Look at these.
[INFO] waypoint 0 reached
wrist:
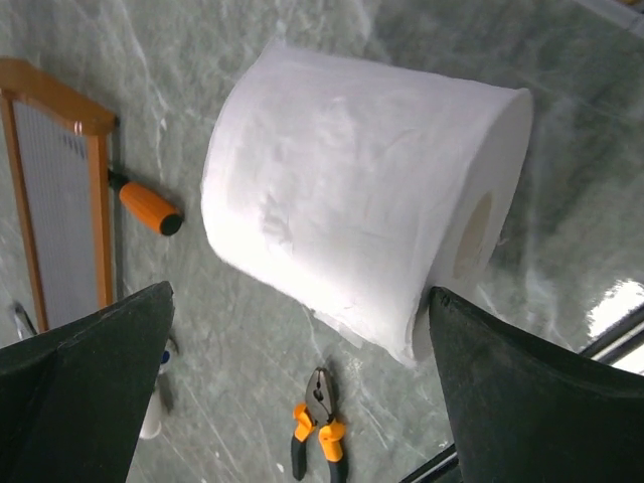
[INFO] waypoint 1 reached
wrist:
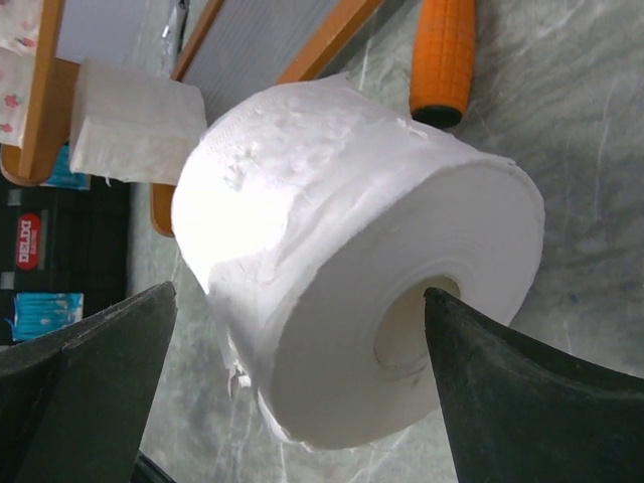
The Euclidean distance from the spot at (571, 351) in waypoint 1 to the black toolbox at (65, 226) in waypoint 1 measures 67.5cm.
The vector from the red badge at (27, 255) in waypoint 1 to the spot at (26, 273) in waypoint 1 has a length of 2.6cm.
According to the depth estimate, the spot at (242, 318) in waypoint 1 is 12.5cm from the camera.
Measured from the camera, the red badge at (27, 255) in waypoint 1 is 60.9cm away.
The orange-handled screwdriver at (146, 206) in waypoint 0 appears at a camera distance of 36.3cm.
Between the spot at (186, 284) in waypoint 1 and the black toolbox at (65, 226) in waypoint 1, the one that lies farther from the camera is the black toolbox at (65, 226) in waypoint 1.
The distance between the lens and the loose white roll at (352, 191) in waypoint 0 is 13.7cm.
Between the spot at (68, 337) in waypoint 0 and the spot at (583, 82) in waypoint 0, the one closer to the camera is the spot at (68, 337) in waypoint 0.
